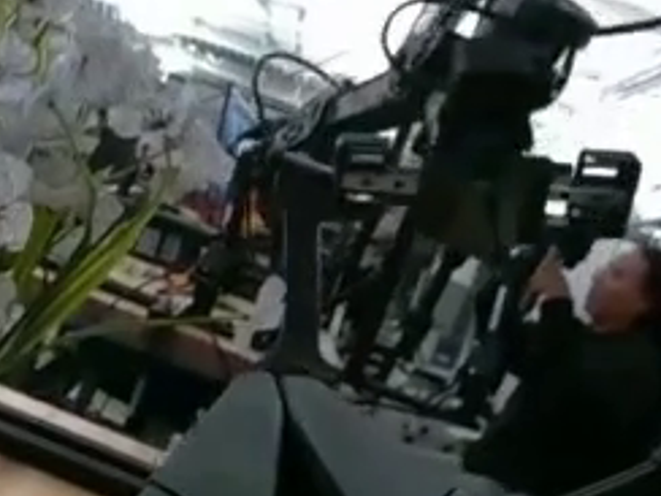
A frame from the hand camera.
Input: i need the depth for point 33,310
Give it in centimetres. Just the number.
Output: 35.2
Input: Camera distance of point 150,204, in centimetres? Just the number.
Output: 34.6
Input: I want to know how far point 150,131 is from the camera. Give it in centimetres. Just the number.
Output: 32.0
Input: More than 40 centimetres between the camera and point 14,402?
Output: yes
